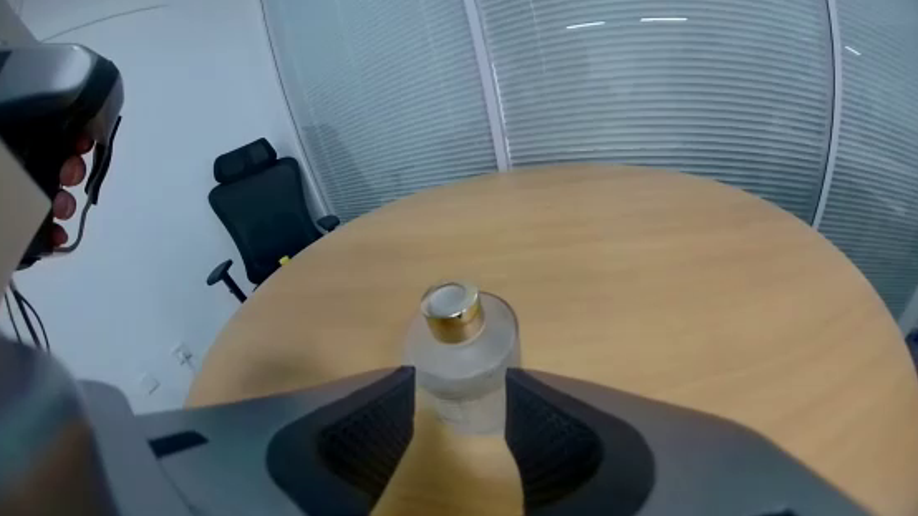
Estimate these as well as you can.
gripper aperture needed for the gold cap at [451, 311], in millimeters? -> roughly 30 millimeters
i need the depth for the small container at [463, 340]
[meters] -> About 0.120 meters from the camera.
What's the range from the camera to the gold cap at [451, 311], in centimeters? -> The gold cap at [451, 311] sits about 11.7 centimeters away.
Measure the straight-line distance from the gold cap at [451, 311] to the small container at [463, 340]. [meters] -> That's roughly 0.018 meters.
